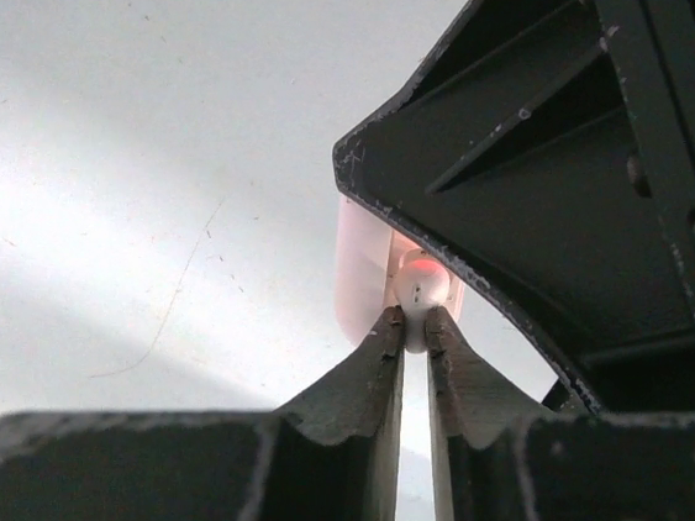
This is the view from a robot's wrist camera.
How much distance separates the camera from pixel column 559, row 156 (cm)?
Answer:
Estimated at 8.3 cm.
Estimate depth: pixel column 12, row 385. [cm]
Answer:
It's 41.7 cm away.
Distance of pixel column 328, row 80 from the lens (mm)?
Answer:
Estimated at 365 mm.
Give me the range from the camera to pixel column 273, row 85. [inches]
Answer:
14.3 in, roughly.
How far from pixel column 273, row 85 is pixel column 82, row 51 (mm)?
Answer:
roughly 118 mm
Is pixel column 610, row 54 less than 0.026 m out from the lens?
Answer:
nope
